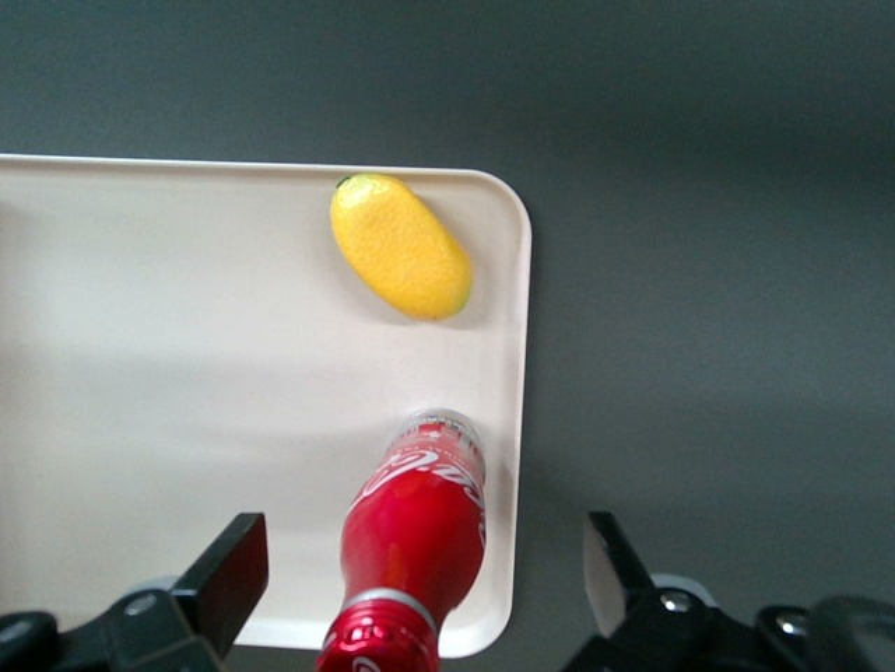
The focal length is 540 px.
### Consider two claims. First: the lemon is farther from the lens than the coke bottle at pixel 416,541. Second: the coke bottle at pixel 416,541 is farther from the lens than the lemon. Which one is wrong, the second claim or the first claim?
the second claim

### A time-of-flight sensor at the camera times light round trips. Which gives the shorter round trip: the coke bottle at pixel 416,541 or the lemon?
the coke bottle

